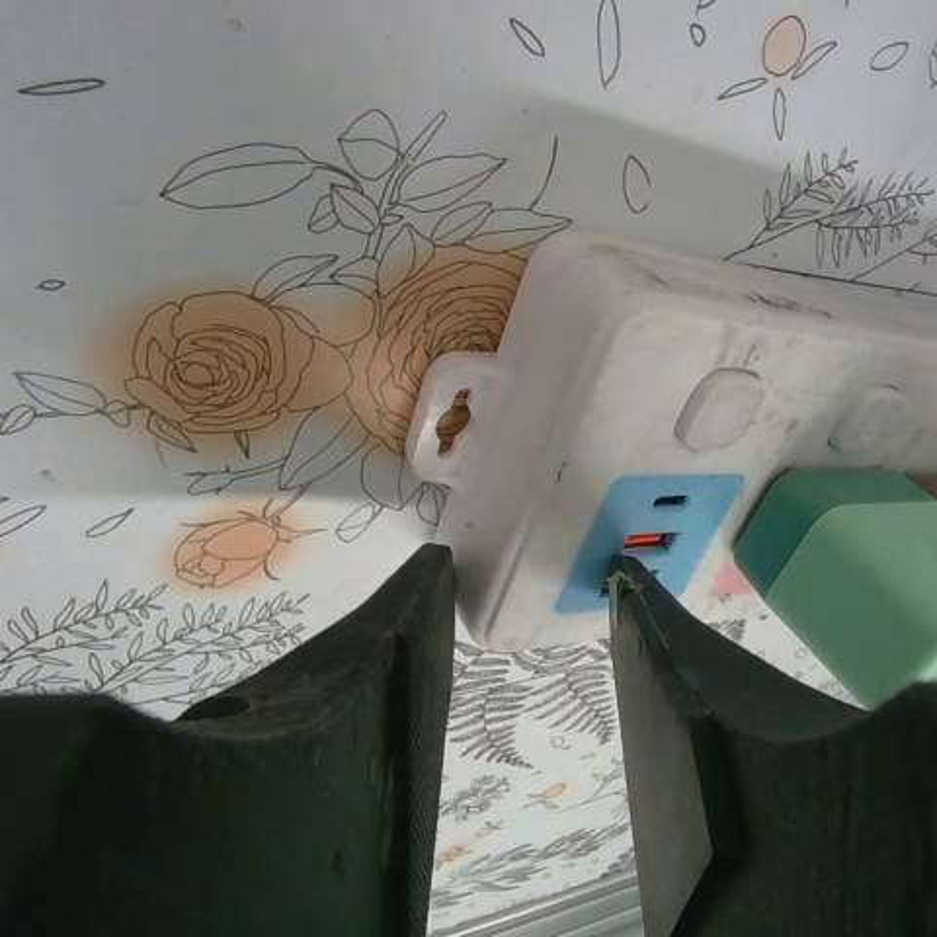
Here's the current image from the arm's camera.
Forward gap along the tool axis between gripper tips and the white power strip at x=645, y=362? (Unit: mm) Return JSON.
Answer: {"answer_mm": 8}
